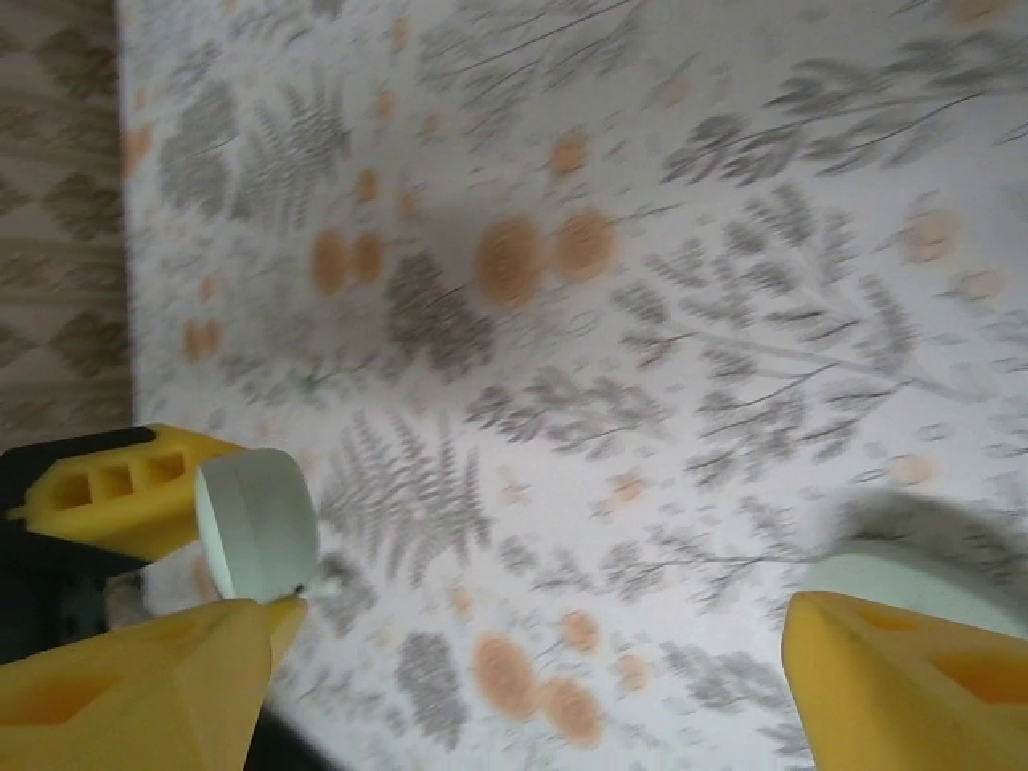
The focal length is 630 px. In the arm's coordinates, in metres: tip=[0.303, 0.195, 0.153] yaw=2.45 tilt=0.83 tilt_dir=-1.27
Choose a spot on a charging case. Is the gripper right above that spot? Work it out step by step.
Charging case: pixel (257, 522)
Where the gripper would land: (821, 485)
Offset right in the image ≈ -0.095 m
Offset up in the image ≈ 0.000 m
Image right, in the arm's axes = (cos(yaw), sin(yaw)) = (cos(2.45), sin(2.45)) = (-0.770, 0.638)
Image up, in the arm's axes = (-sin(yaw), cos(yaw)) = (-0.638, -0.770)
Move = offset right × image right + offset up × image up = -0.095 × (-0.770, 0.638) + 0.000 × (-0.638, -0.770) = (0.073, -0.061) m
Goal = tip + move = (0.303, 0.195) + (0.073, -0.061) = (0.376, 0.134) m
Distance to move = √(0.073² + (-0.061)²) = 0.095 m
Lined up (within 0.02 m)? 0.095 ≥ 0.02, so no
